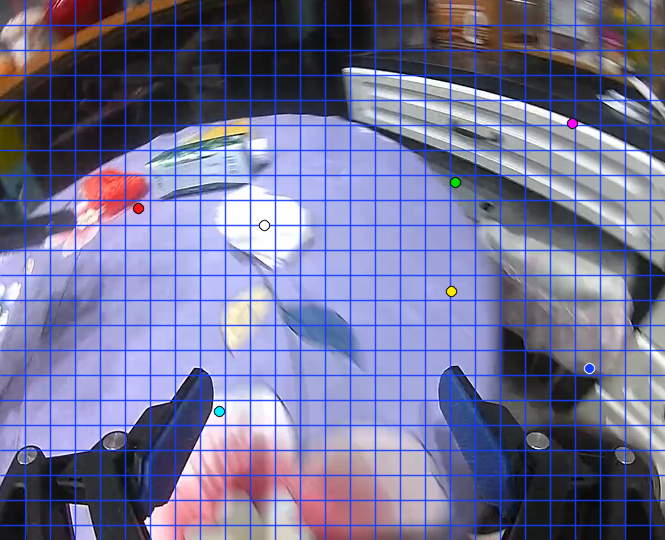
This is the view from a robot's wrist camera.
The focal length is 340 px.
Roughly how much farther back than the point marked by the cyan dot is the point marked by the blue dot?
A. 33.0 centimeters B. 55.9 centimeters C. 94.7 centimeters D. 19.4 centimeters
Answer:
A.
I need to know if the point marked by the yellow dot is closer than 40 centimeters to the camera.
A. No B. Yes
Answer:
B.
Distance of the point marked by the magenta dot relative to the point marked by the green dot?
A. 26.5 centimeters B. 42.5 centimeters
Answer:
B.
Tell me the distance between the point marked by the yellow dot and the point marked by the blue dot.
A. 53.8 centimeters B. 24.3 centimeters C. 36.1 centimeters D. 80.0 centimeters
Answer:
A.
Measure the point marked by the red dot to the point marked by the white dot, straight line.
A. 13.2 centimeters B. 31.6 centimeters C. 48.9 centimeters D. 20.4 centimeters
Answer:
D.
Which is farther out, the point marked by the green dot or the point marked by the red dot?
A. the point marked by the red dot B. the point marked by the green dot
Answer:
B.
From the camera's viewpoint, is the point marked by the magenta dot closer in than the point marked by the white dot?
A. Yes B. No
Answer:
B.
